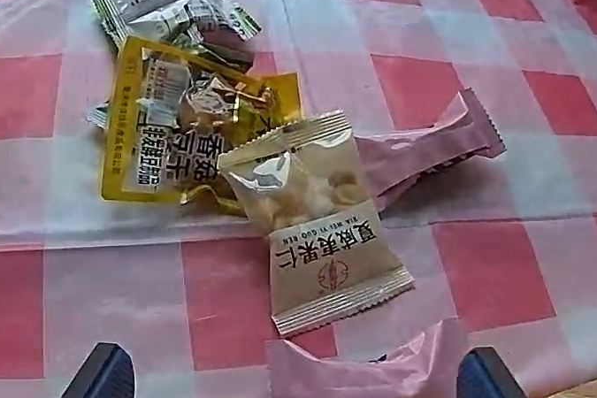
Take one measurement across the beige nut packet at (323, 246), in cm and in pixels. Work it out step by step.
Real size ≈ 8.2 cm
Edges: (278, 128), (349, 315)
Apparent size = sqrt((349 - 278)^2 + (315 - 128)^2) = 200 px
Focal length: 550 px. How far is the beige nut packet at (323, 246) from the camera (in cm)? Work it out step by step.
Depth = focal length * real size / apparent size = 550 * 8.2 / 200 = 22.6 cm
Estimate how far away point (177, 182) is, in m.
0.218
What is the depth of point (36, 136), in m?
0.228
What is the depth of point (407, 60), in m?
0.307
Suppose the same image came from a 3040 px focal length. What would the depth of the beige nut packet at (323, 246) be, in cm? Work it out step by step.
Depth = focal length * real size / apparent size = 3040 * 8.2 / 200 = 124.6 cm
